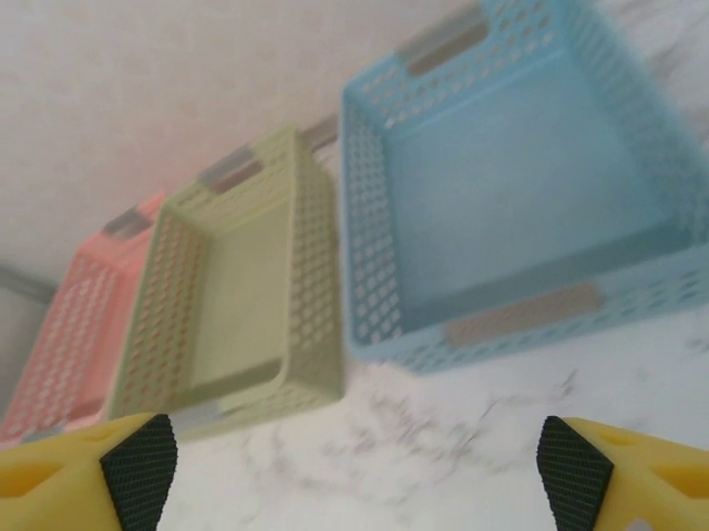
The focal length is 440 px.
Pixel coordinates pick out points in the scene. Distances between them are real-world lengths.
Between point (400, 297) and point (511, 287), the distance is 0.086 m.
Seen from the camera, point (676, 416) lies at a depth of 0.234 m.
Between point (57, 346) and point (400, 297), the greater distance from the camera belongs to point (57, 346).
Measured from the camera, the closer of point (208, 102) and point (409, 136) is point (409, 136).
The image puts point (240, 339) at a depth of 0.457 m.
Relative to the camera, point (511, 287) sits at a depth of 0.318 m.
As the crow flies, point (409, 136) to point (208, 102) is 0.253 m.
